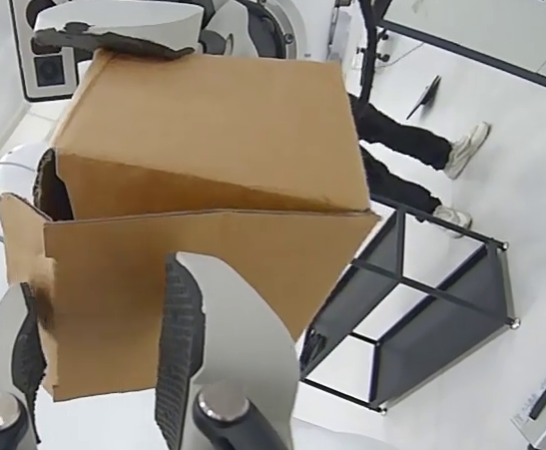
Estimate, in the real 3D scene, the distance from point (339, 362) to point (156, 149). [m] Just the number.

2.472

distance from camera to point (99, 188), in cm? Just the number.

14.0

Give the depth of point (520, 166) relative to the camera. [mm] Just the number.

2133

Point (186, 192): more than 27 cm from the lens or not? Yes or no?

no

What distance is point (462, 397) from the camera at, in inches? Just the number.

67.9

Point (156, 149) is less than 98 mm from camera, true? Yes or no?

no

